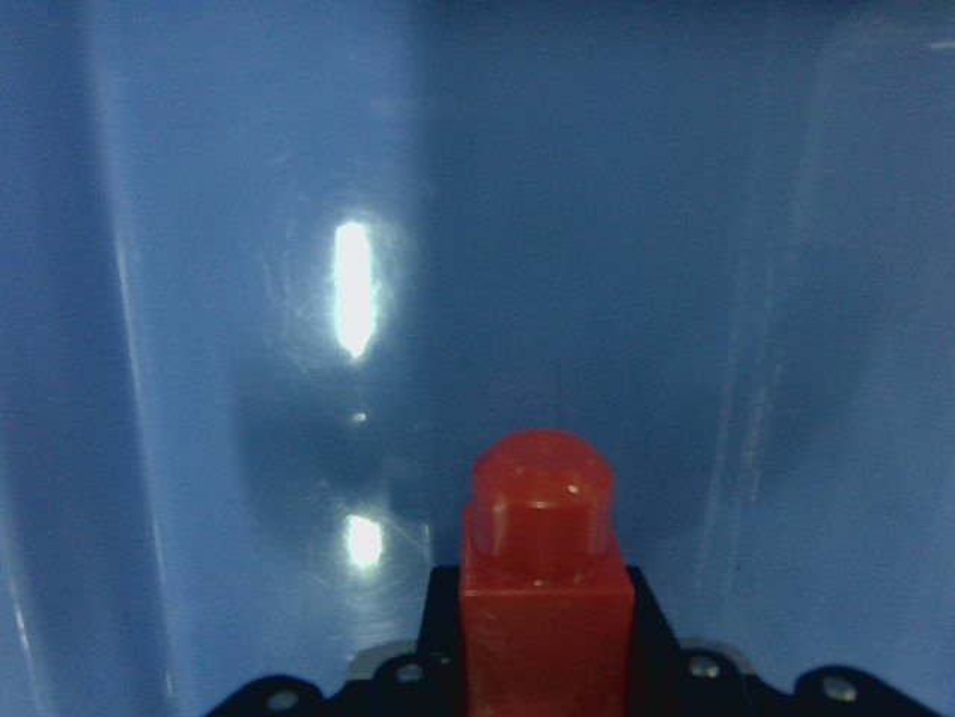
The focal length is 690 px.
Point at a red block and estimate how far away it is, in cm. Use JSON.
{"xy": [545, 583], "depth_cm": 12.4}
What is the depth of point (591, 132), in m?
0.13
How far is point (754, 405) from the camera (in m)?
0.15
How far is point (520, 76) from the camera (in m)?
0.12
